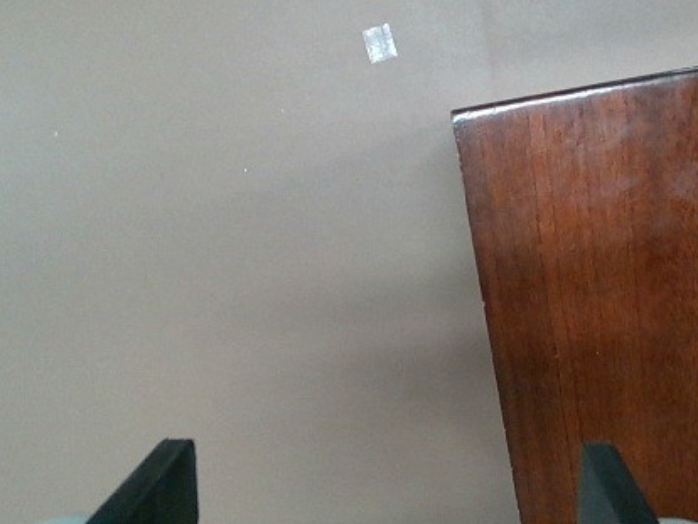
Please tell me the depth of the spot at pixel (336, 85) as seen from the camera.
57.3 cm.
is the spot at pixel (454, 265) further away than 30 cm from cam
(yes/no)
Yes.
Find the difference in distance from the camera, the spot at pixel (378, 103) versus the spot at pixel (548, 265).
20.5 cm.
